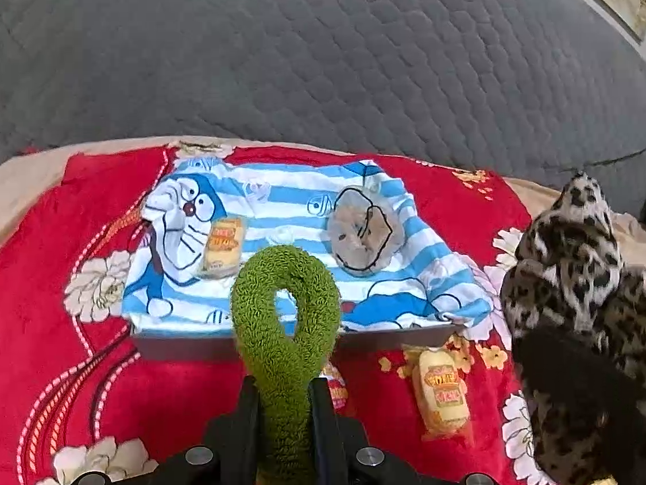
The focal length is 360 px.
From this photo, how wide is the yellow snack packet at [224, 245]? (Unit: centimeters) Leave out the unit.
4.0
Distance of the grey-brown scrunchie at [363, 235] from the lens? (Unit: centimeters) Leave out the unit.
38.5
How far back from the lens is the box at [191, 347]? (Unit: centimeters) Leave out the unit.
29.1
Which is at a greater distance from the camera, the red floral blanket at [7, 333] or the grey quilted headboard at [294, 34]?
grey quilted headboard
